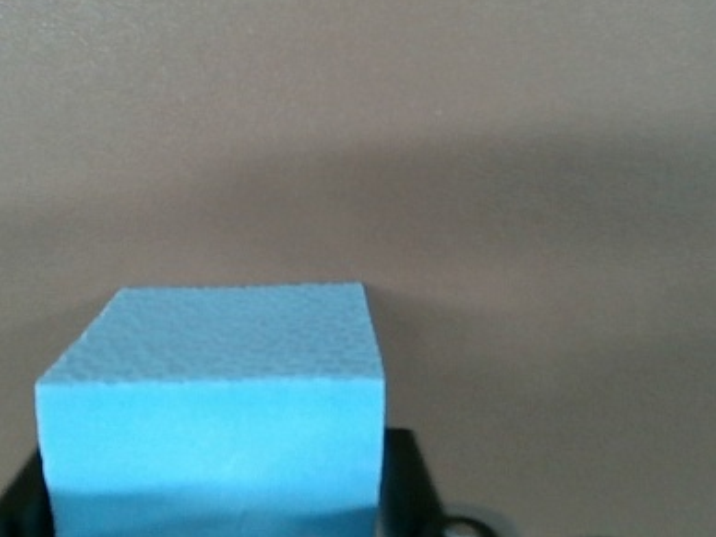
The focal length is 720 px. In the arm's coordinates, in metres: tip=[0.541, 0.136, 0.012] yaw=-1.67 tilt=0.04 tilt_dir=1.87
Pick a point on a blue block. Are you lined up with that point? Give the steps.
Blue block: pixel (213, 414)
Spot straight below the gripper: (238, 460)
Gap right in the image ≈ 0.001 m
Gap up in the image ≈ 0.030 m
Image right, in the arm's axes = (cos(yaw), sin(yaw)) = (cos(-1.67), sin(-1.67)) = (-0.099, -0.995)
Image up, in the arm's axes = (-sin(yaw), cos(yaw)) = (0.995, -0.099)
Move = gap right * image right + gap up * image up = 0.001 * (-0.099, -0.995) + 0.030 * (0.995, -0.099) = (0.030, -0.004) m
New position = tip + move = (0.541, 0.136) + (0.030, -0.004) = (0.571, 0.132) m
Length of the move = sqrt(0.030^2 + (-0.004)^2) = 0.030 m
Lined up (within 0.02 m)? 0.030 >= 0.02, so no
